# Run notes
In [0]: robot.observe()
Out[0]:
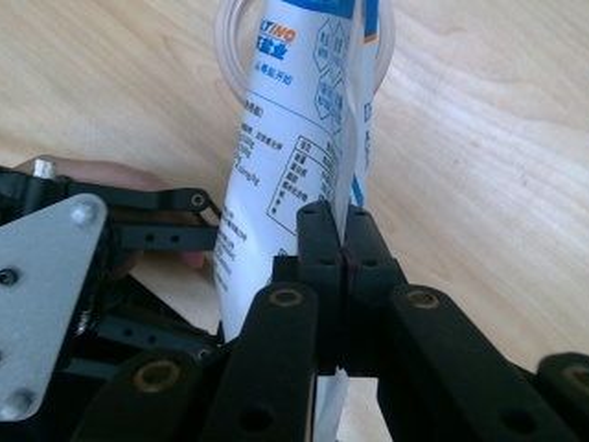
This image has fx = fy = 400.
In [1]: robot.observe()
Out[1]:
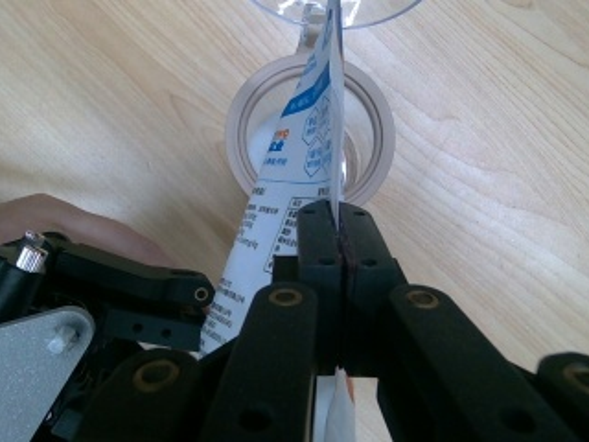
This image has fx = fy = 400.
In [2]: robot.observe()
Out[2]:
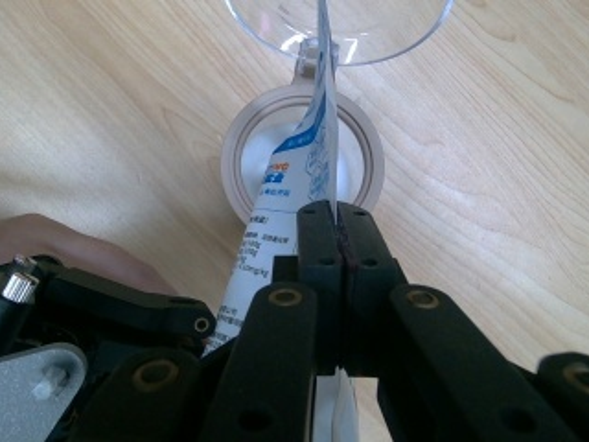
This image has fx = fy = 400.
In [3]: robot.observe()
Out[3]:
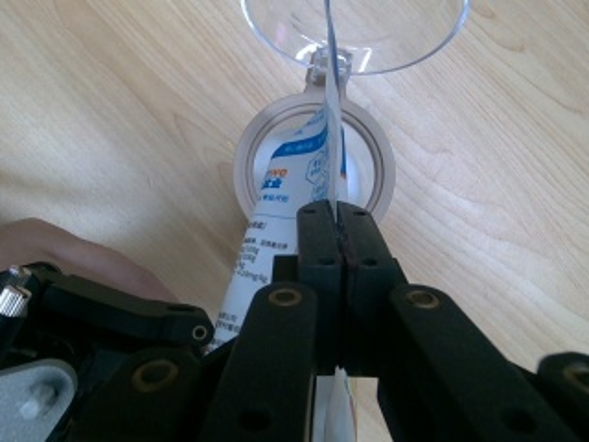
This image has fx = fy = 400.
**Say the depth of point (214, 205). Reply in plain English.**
0.28 m or so.

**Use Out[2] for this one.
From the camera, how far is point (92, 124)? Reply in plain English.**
Looks like 0.28 m.

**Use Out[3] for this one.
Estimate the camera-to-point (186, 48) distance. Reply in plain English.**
I'd estimate 0.28 m.

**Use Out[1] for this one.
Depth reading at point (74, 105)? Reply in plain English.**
Looks like 0.28 m.

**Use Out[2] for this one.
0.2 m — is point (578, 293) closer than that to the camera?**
Nope

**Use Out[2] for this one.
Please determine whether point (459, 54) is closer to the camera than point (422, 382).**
Nope

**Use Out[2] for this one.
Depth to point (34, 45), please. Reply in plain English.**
0.27 m from the camera.

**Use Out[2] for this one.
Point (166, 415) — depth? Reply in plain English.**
0.05 m or so.

